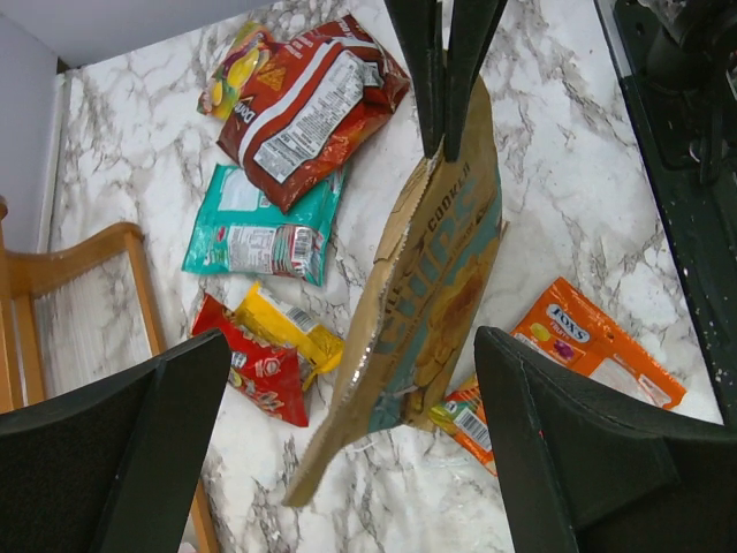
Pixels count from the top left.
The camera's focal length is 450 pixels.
the gold chip bag seen at column 280, row 323 forward distance from tips along the tool axis:
0.176 m
fingertips to the orange chip bag seen at column 564, row 327:
0.297 m
the gold chip bag seen at column 280, row 323 left/right of gripper:
Left
